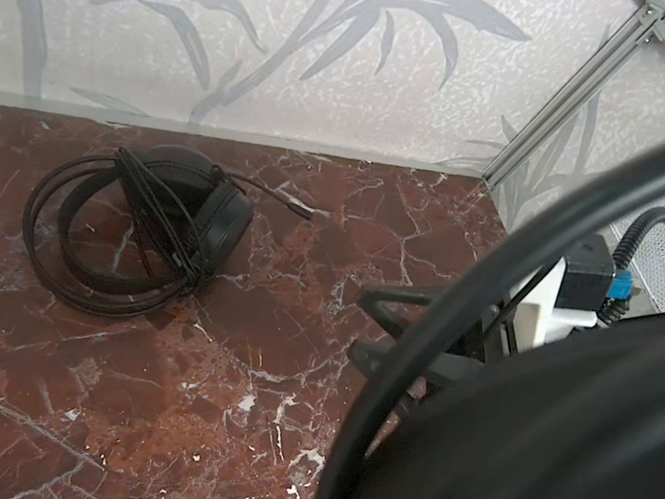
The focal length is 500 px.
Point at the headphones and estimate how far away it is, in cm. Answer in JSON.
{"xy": [189, 202], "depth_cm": 55.9}
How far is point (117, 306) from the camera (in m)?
0.543
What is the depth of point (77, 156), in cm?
61.0
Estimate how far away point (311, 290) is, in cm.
67.6
